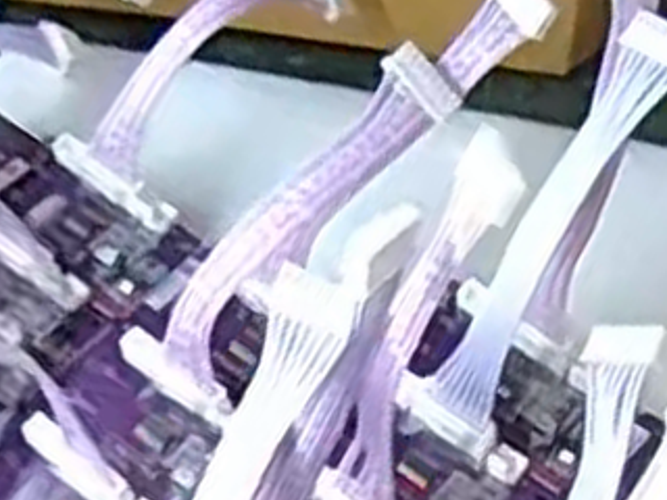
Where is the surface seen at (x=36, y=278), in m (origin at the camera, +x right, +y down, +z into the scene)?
(-0.079, 0.007, 0.408)

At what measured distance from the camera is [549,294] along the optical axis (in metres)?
0.379

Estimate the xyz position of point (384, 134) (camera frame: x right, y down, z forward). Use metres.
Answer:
(0.013, -0.028, 0.376)

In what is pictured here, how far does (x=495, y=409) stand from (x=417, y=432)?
0.80 inches

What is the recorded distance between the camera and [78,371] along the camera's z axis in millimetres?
393

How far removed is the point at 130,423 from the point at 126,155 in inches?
3.01

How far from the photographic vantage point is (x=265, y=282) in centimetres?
36.7

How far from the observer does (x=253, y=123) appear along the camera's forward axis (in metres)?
0.451

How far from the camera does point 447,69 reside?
39.3cm

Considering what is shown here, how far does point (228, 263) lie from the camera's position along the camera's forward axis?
36.7cm

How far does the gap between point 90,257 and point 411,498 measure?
11.4cm

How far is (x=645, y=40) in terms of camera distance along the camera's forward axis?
1.140 ft

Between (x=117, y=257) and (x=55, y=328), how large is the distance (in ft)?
0.088

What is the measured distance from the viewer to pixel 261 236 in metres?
0.368

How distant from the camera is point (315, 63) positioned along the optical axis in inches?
19.85

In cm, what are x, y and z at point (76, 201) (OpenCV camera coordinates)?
(-7.2, -1.4, 43.0)

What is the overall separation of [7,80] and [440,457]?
7.68 inches
